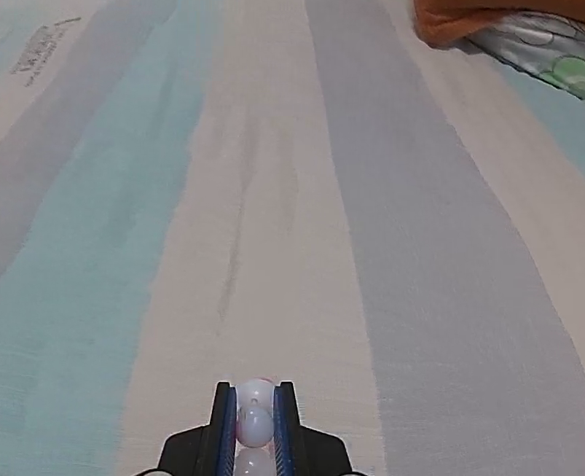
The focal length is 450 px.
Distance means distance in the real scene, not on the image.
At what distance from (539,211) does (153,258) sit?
341 millimetres

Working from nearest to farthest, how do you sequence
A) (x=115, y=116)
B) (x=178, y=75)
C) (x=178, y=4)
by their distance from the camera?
(x=115, y=116) → (x=178, y=75) → (x=178, y=4)

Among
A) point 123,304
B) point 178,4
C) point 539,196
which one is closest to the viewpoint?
point 123,304

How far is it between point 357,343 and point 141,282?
16.4 cm

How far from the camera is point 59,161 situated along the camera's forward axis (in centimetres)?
46.2

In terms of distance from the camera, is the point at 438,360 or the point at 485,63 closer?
the point at 438,360

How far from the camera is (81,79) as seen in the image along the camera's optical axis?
0.636 m

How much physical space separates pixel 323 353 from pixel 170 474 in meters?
0.207

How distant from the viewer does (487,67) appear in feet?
2.042

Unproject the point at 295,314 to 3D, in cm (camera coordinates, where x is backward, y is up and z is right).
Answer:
(-29.4, -5.0, 0.2)

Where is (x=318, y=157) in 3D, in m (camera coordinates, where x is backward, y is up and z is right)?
(-0.435, 0.079, 0.026)

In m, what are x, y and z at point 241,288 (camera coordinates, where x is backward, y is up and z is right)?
(-0.313, -0.035, -0.036)

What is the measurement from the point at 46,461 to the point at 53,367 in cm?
6.9

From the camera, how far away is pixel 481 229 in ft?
1.161

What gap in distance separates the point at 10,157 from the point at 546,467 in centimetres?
62.6

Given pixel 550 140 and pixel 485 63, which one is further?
pixel 485 63

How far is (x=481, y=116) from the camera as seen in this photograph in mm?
505

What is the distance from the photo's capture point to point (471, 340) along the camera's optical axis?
273mm

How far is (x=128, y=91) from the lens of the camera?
1.895 feet

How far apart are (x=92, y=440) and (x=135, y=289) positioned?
12.2 centimetres

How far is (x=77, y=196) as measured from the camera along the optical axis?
0.408 m

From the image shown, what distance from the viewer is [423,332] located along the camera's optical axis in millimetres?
280

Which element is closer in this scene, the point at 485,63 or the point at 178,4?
the point at 485,63
